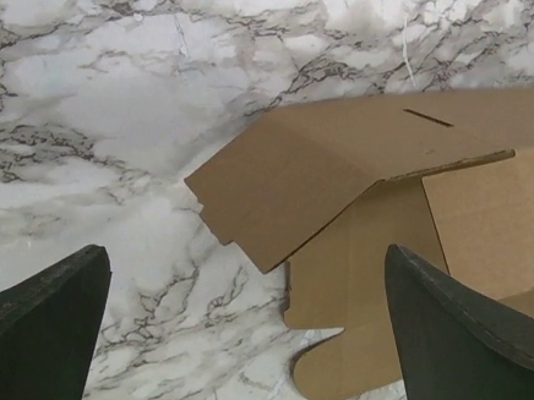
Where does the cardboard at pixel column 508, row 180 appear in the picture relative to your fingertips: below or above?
The cardboard at pixel column 508, row 180 appears above the fingertips in the picture.
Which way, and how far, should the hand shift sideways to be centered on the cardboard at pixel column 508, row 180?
Looks like 0.093 meters to the right.
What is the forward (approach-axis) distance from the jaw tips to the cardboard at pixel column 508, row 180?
0.043 meters in the pointing direction.
